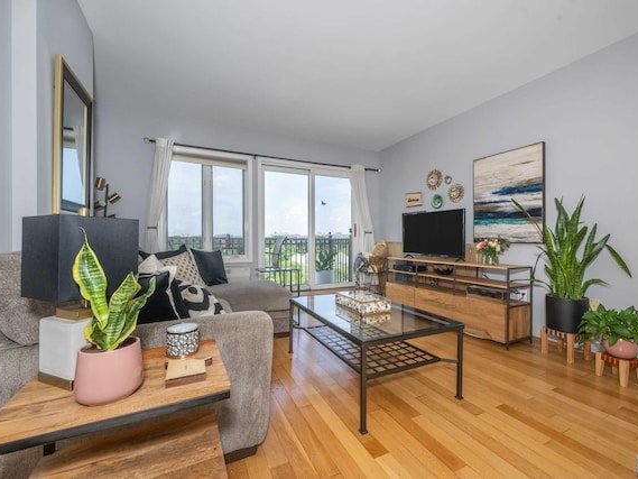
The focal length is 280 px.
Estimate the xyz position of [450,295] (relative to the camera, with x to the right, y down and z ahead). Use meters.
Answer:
(1.43, 0.61, 3.03)

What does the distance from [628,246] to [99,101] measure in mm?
5473

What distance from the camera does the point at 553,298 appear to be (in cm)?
230

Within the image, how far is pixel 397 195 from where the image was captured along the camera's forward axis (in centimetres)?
479

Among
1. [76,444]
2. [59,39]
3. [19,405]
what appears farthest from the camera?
[59,39]

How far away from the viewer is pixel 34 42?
147 cm

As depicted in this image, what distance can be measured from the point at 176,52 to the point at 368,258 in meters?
3.59

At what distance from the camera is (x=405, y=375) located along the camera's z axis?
2098 millimetres

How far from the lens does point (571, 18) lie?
6.52ft

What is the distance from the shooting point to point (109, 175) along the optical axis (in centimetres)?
356

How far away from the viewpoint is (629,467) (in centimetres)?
120

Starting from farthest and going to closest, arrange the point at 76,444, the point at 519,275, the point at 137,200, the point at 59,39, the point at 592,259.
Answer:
the point at 137,200 → the point at 519,275 → the point at 592,259 → the point at 59,39 → the point at 76,444

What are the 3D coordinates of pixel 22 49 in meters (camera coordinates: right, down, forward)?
(-1.44, -0.93, 1.45)

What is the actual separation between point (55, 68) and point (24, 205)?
2.72 ft

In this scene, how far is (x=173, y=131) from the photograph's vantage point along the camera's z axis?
3.87 meters

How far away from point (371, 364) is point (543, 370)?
4.61 ft

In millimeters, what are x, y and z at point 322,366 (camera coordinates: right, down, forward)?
(33, 1000, 2242)

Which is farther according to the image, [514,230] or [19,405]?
[514,230]

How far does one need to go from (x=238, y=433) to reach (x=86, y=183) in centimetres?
217

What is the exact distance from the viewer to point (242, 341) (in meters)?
1.25

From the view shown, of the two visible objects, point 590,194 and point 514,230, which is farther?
point 514,230

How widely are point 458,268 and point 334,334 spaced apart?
212 cm

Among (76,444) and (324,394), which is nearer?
(76,444)
